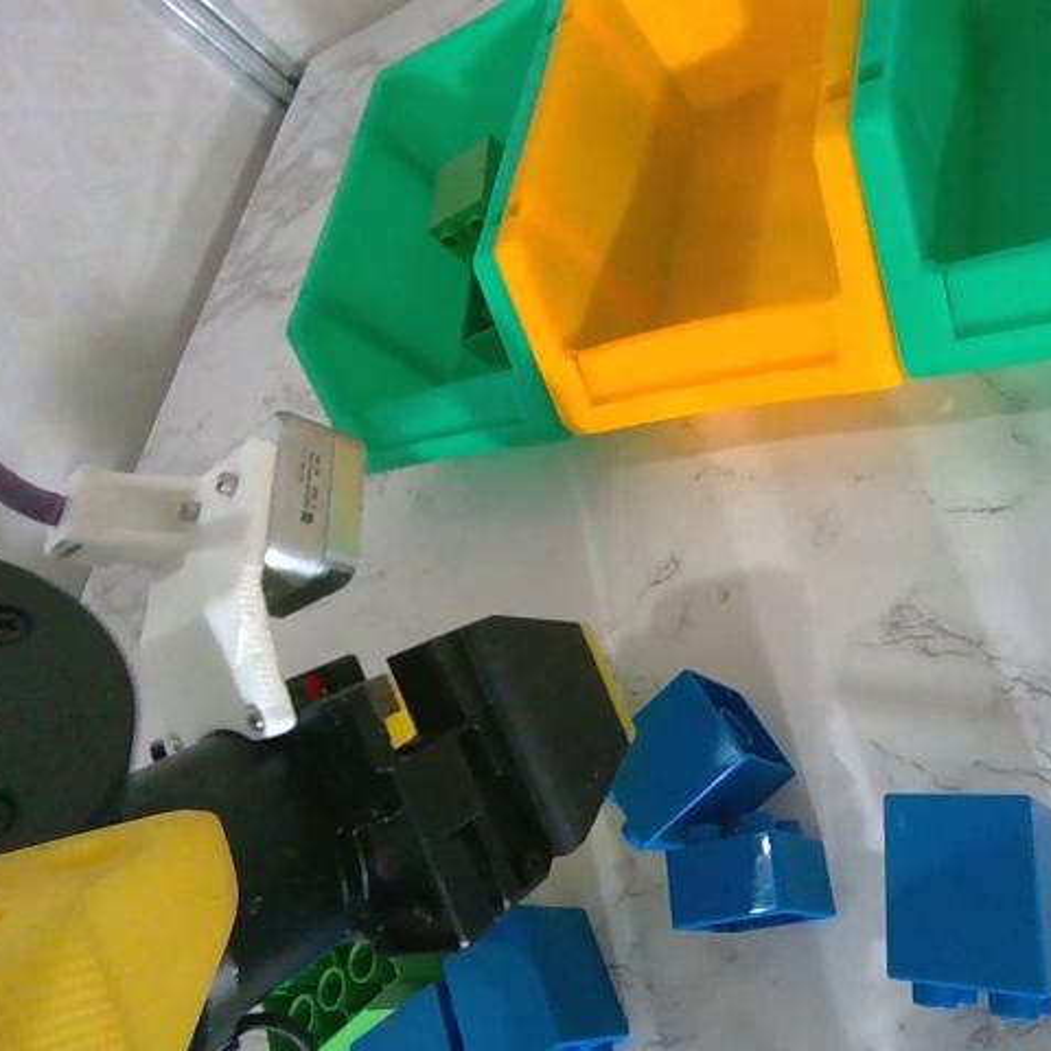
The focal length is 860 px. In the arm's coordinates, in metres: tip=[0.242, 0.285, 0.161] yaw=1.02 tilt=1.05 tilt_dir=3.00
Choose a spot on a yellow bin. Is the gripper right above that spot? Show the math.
Yellow bin: at (695, 351)
Spot straight below the gripper: (972, 924)
Error right in the picture ≈ -0.053 m
Error up in the picture ≈ 0.163 m
Picture right, in the arm's axes = (cos(yaw), sin(yaw)) = (cos(1.02), sin(1.02)) = (0.523, 0.852)
Picture up, in the arm's axes = (-sin(yaw), cos(yaw)) = (-0.852, 0.523)
Move = error right * picture right + error up * picture up = -0.053 * (0.523, 0.852) + 0.163 * (-0.852, 0.523) = (-0.167, 0.040) m
Target = tip + move = (0.242, 0.285) + (-0.167, 0.040) = (0.075, 0.325) m
Distance to move = sqrt((-0.167)^2 + 0.040^2) = 0.172 m
Lined up (within 0.02 m)? 0.172 >= 0.02, so no
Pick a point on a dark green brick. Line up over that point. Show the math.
Dark green brick: at (469, 198)
Spot straight below the gripper: (972, 924)
Error right in the picture ≈ -0.144 m
Error up in the picture ≈ 0.271 m
Picture right, in the arm's axes = (cos(yaw), sin(yaw)) = (cos(1.02), sin(1.02)) = (0.523, 0.852)
Picture up, in the arm's axes = (-sin(yaw), cos(yaw)) = (-0.852, 0.523)
Move = error right * picture right + error up * picture up = -0.144 * (0.523, 0.852) + 0.271 * (-0.852, 0.523) = (-0.306, 0.019) m
Target = tip + move = (0.242, 0.285) + (-0.306, 0.019) = (-0.064, 0.304) m
Distance to move = sqrt((-0.306)^2 + 0.019^2) = 0.307 m
Lined up before the move (within 0.02 m)? 0.307 >= 0.02, so no
